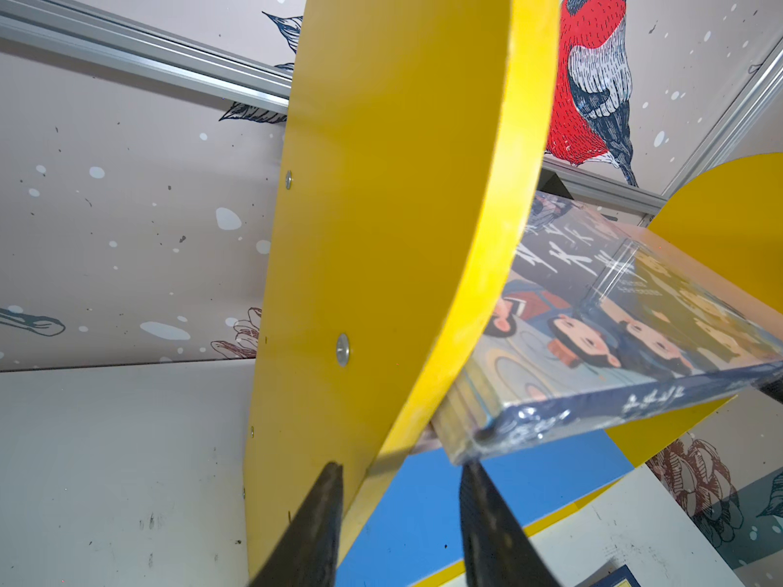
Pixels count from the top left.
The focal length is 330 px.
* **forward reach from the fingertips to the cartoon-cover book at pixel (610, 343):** 1.6 in
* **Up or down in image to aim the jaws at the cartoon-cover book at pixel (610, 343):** up
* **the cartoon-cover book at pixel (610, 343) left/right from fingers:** 3.2 in right
